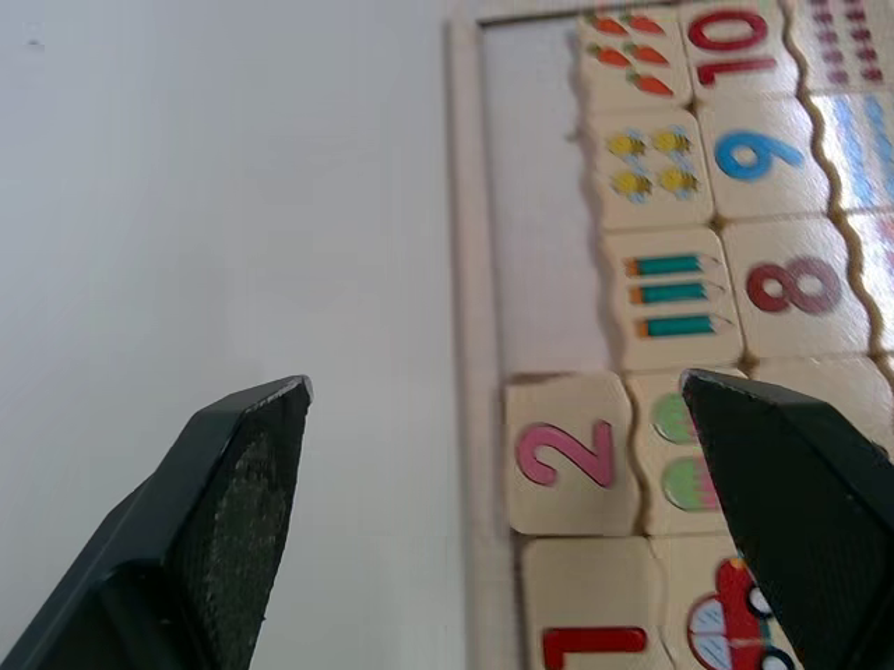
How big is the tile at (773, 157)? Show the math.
Physical span ≈ 2.6 cm
Opposite edges: (710, 170), (810, 150)
Span in pixels = √((810 - 710)² + (170 - 150)²) = 102 px
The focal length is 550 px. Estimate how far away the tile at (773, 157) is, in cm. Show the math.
Distance from the camera = focal length × physical span / span in pixels = 550 × 2.6 / 102 = 14.0 cm
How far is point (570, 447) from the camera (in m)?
0.12
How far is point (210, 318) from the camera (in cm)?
14.5
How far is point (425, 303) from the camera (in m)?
0.14
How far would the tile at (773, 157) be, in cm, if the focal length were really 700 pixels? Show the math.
Distance from the camera = focal length × physical span / span in pixels = 700 × 2.6 / 102 = 17.8 cm
